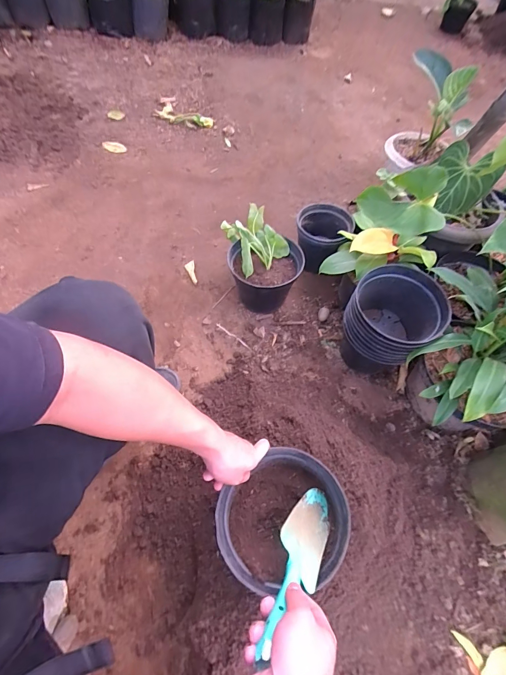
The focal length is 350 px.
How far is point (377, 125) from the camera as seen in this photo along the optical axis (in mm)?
1254

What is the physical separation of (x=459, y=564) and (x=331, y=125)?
129.1cm

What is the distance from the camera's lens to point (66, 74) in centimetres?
129.1

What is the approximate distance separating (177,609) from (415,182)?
82.7 cm

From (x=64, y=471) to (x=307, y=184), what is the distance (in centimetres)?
102.6

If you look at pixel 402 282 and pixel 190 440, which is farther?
pixel 402 282

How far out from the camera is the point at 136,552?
1.990ft

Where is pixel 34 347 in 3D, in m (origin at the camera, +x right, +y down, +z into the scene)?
(-0.159, 0.007, 0.254)

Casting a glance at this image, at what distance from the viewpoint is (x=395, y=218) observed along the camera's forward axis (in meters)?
0.648

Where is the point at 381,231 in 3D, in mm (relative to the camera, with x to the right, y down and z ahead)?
(268, -222, 731)

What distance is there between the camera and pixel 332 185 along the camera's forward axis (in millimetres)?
1084

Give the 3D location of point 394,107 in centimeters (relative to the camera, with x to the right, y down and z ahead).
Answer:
(53.7, -87.3, 132.8)

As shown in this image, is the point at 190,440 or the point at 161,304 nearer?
the point at 190,440

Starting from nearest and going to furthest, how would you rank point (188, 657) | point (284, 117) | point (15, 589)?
point (15, 589) → point (188, 657) → point (284, 117)

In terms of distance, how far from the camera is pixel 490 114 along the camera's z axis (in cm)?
90.1

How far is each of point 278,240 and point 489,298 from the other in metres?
0.444

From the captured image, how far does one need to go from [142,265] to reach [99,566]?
2.119 feet

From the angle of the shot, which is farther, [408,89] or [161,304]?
[408,89]

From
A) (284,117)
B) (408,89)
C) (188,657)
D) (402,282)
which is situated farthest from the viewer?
(408,89)

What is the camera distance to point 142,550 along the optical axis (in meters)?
0.607

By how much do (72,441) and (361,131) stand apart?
132.6 cm

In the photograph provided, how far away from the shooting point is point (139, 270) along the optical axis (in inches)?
34.88

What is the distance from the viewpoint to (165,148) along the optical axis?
1.083 meters
